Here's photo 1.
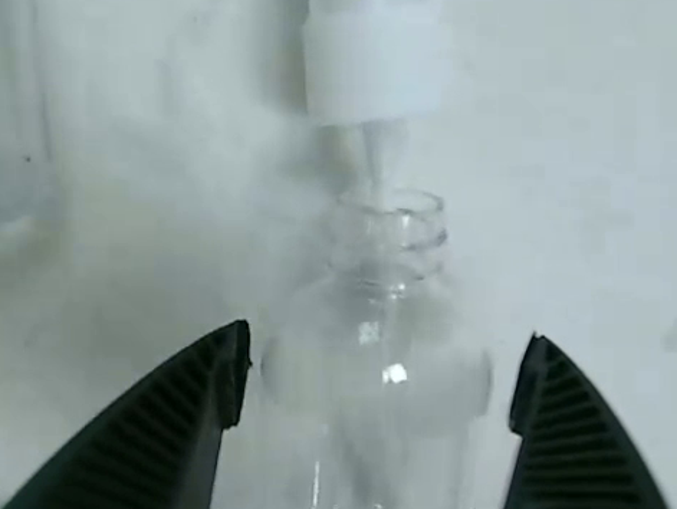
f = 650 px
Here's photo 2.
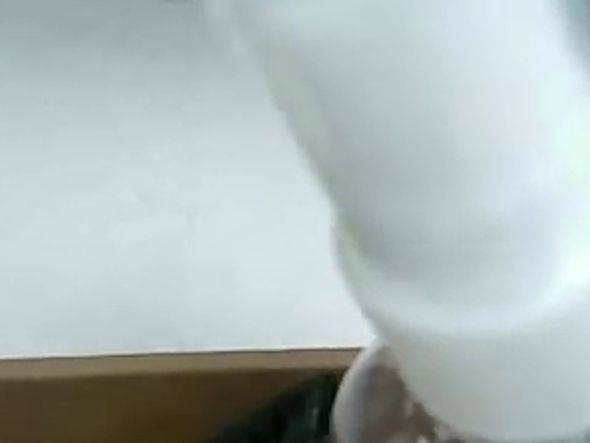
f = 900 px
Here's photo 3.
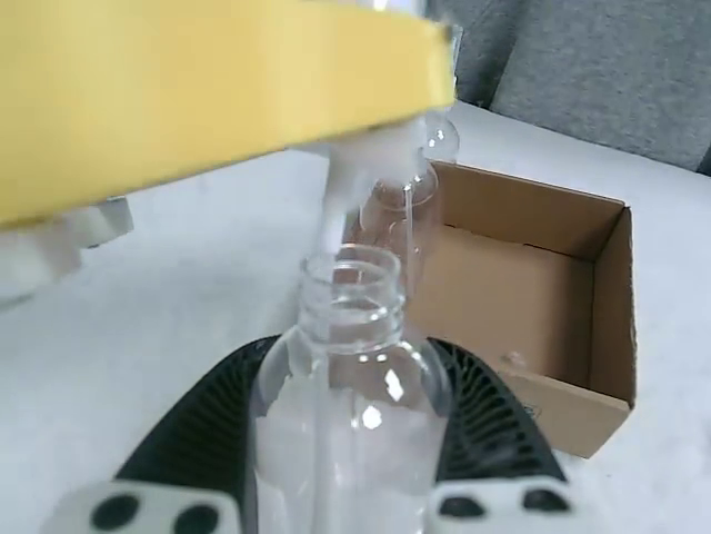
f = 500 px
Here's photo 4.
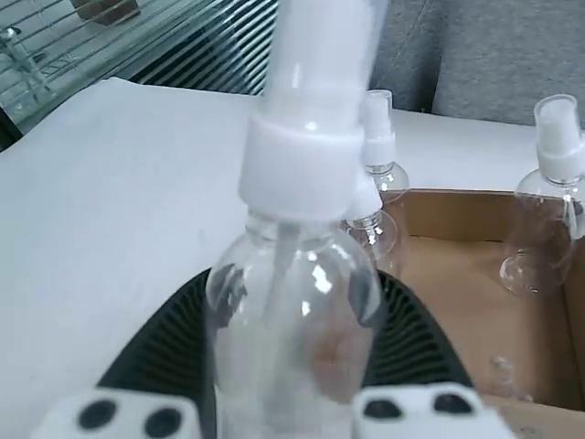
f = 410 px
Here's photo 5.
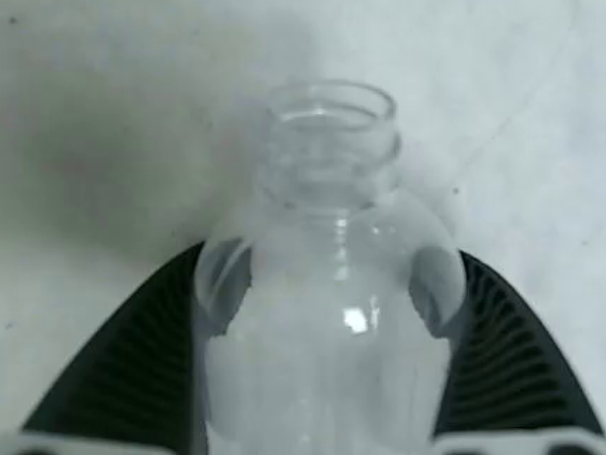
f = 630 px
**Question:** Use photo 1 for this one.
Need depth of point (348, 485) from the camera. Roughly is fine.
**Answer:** 158 millimeters

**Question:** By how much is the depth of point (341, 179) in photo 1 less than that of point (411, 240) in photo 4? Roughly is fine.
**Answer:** 176 millimeters

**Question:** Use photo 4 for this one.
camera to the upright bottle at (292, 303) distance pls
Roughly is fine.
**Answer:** 100 millimeters

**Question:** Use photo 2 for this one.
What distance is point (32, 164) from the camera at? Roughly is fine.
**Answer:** 270 millimeters

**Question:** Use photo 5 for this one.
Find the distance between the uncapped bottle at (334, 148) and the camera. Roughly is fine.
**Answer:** 117 millimeters

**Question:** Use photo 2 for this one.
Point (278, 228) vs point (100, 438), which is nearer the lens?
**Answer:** point (100, 438)

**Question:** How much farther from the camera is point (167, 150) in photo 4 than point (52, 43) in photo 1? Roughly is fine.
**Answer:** 302 millimeters

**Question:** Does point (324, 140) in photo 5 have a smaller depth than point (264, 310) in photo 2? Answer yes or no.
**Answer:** yes

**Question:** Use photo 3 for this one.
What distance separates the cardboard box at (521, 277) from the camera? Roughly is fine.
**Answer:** 350 millimeters

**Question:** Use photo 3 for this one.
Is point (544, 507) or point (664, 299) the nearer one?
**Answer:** point (544, 507)

